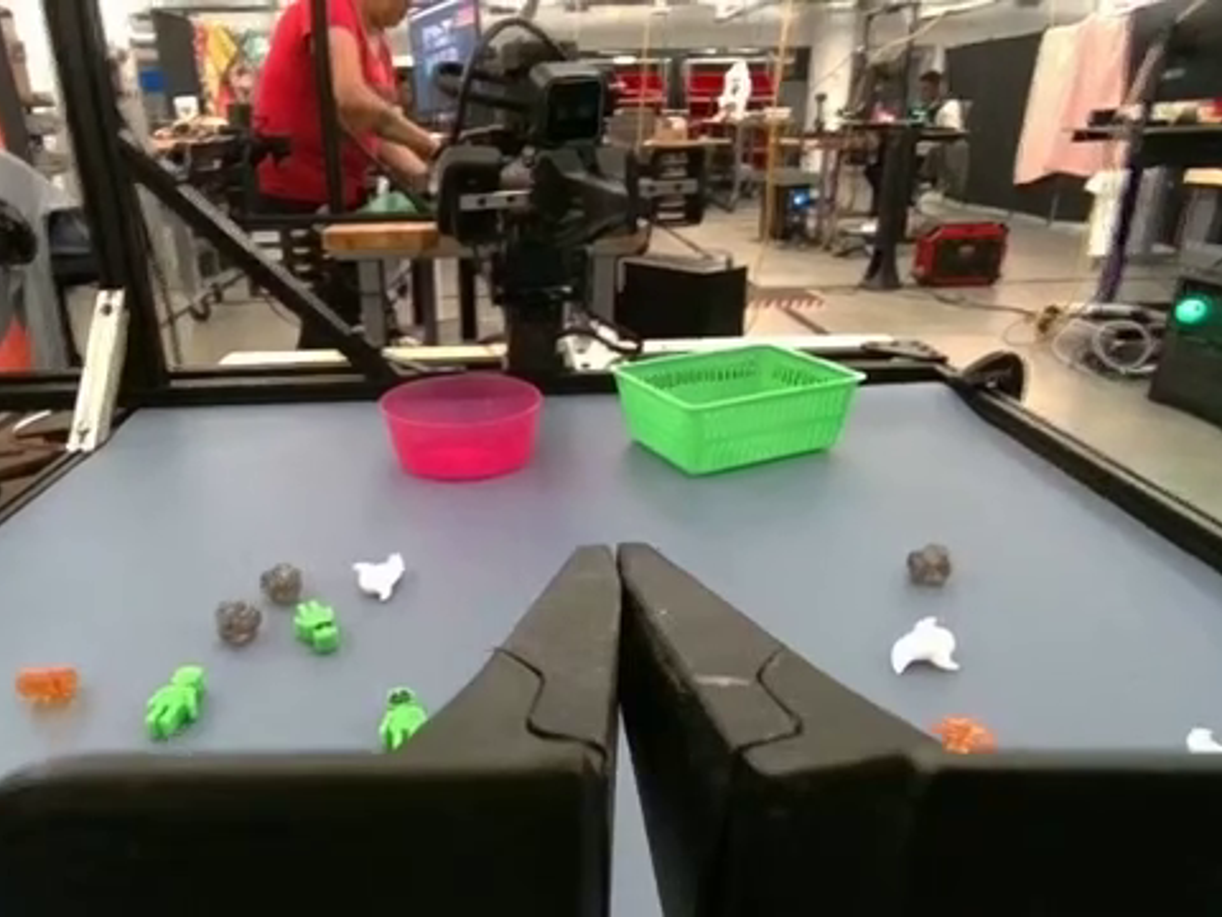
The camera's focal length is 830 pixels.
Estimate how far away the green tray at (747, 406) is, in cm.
58.9
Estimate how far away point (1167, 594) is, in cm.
41.3
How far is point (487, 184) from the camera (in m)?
0.558
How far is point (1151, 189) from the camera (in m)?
3.751
